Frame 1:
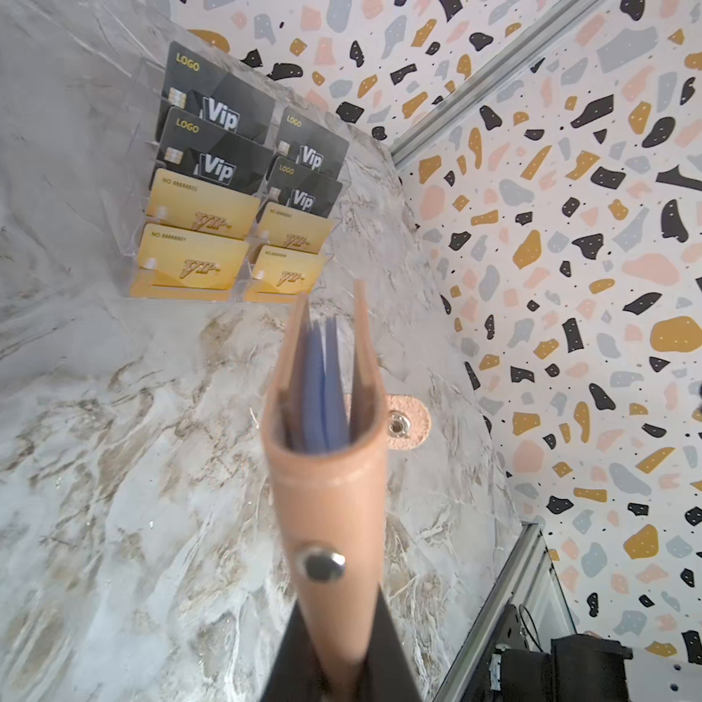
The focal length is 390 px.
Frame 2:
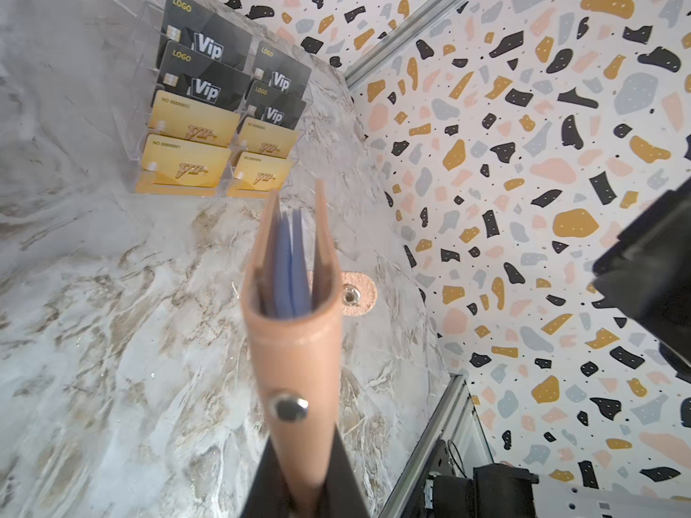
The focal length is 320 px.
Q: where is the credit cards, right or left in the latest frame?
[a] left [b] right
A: a
